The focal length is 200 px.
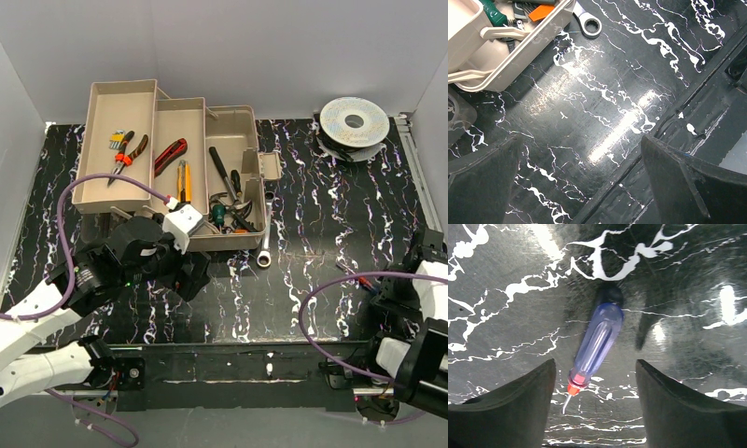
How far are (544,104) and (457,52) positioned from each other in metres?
0.166

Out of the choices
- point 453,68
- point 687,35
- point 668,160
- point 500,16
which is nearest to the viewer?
point 668,160

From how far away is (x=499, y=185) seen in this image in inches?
4.23

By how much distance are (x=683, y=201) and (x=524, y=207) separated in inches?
12.04

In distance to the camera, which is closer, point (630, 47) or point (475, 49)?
point (475, 49)

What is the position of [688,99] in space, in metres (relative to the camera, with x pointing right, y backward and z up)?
(0.169, -0.388, 0.023)

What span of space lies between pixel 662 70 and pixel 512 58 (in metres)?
0.268

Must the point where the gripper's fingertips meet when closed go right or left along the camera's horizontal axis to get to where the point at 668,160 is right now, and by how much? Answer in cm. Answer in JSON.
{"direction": "right", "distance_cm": 4.9}

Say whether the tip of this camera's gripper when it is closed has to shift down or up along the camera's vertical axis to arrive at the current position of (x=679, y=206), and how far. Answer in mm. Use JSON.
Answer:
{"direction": "down", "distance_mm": 24}

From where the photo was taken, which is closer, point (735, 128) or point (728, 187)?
point (728, 187)

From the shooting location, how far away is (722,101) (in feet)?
1.309

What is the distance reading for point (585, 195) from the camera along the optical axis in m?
0.342

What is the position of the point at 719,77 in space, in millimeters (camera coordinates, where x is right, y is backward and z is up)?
(235, -402, 67)

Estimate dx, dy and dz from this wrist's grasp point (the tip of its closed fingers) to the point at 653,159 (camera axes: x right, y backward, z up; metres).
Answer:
(0.047, 0.022, -0.010)

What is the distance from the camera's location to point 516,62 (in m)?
0.265

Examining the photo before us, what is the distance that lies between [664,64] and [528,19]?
0.258 metres

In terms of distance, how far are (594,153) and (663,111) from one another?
0.489ft

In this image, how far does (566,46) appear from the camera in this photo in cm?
35.6

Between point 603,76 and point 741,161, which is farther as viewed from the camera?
point 741,161

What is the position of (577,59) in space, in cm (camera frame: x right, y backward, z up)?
(-3.6, -35.7, 9.3)

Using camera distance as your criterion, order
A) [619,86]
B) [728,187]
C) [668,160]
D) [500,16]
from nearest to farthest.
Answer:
1. [728,187]
2. [668,160]
3. [500,16]
4. [619,86]

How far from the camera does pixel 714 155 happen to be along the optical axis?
38.7 centimetres

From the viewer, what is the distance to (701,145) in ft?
1.258

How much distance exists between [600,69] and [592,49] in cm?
3.9

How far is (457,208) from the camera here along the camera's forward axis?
0.233ft

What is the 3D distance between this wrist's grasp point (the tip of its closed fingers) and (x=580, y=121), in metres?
0.202

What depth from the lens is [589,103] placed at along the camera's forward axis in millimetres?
355
